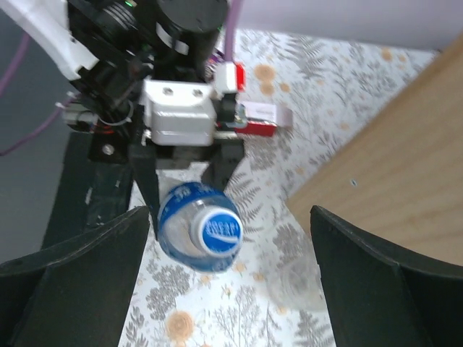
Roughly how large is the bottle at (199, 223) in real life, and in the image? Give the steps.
True size ≈ 6.4 cm
Edges: (196, 270), (203, 184)
Apparent size = √((203 − 196)² + (270 − 184)²) = 86 px
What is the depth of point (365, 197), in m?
0.30
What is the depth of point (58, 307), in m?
0.07
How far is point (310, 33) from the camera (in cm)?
70.5
